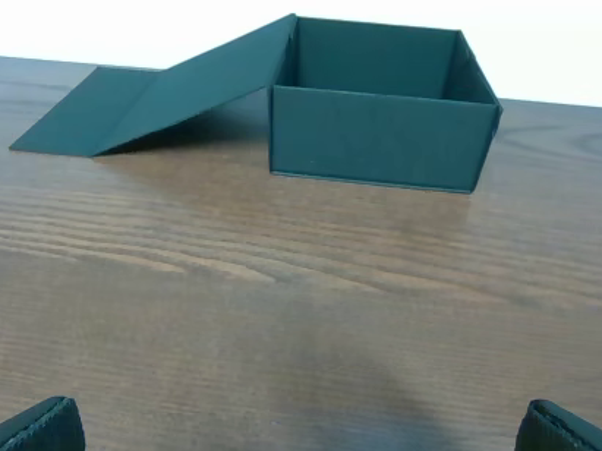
In the wrist view, how should the gripper be shifted to sit in line with the box @ (385, 107)?
Answer:
Right: 7.1 centimeters, up: 1.2 centimeters
Along the tool's pointing axis, how far past the tip is the box @ (385, 107)?
Answer:
Approximately 31.7 centimeters
